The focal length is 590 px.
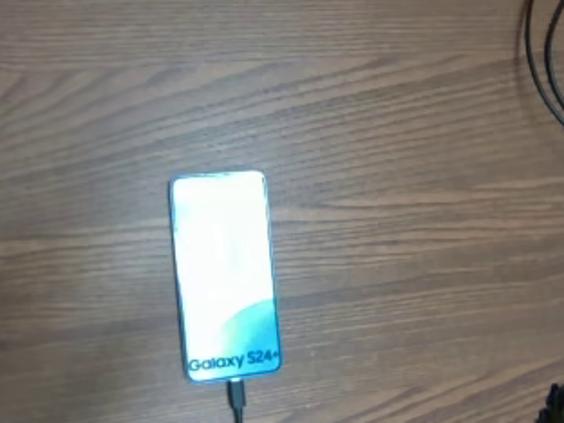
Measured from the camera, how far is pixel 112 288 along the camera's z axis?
0.436m

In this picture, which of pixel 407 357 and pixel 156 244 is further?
pixel 407 357

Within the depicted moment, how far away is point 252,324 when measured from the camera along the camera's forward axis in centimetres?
45.3

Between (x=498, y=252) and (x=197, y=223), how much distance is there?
26.9 centimetres

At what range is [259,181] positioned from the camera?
1.523 ft

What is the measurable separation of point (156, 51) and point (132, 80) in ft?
0.099

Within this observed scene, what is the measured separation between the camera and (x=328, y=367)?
1.561 feet

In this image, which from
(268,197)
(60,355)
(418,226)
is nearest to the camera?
(60,355)

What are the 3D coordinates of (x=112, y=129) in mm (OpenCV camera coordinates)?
(-129, -63, 446)

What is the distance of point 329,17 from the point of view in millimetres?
503

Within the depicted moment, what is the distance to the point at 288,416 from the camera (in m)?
0.463

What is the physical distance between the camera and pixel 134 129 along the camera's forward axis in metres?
0.450

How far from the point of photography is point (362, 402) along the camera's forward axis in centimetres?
48.2

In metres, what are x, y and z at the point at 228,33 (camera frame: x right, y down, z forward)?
(-0.044, -0.144, 0.477)

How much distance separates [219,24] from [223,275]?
0.202 metres

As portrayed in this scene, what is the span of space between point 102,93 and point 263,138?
130 mm

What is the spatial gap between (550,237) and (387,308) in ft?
0.572

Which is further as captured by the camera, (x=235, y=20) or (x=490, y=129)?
(x=490, y=129)

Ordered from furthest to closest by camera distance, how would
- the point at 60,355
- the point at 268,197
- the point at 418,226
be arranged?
1. the point at 418,226
2. the point at 268,197
3. the point at 60,355

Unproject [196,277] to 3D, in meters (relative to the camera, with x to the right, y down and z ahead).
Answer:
(-0.066, 0.050, 0.445)

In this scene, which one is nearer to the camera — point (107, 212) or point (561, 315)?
point (107, 212)

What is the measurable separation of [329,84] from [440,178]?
0.127 metres

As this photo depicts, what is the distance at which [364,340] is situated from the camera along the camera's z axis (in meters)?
0.486
